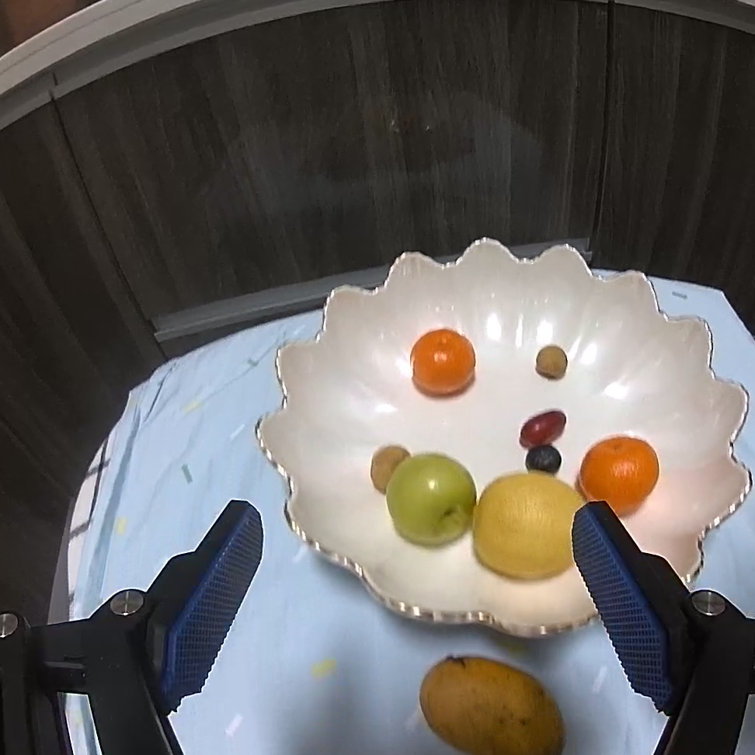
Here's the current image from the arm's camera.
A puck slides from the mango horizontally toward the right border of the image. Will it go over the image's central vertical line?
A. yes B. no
B
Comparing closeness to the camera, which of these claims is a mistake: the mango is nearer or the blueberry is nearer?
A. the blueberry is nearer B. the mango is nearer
A
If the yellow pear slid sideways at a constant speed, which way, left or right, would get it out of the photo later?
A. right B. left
B
